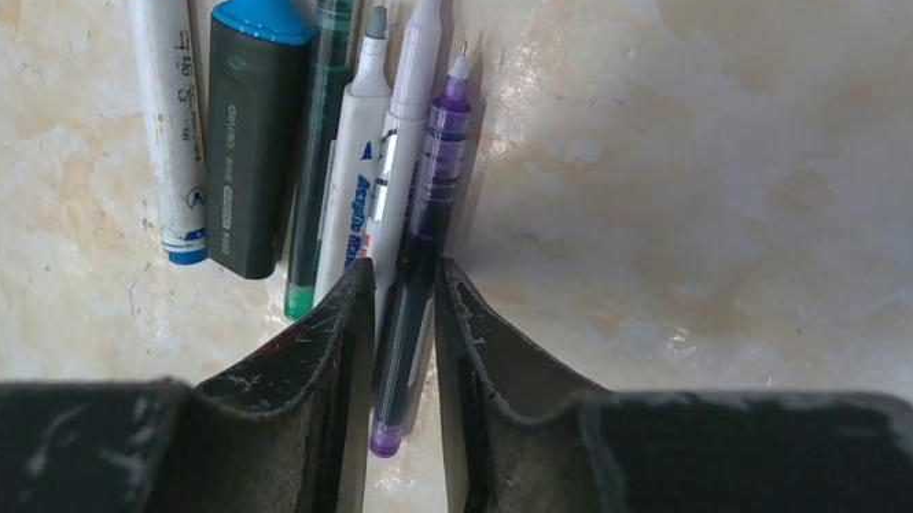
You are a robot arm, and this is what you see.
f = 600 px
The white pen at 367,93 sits 4.4 centimetres from the gripper's fingertips.
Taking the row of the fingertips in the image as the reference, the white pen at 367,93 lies above it.
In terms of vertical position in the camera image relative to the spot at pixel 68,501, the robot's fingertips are further up.
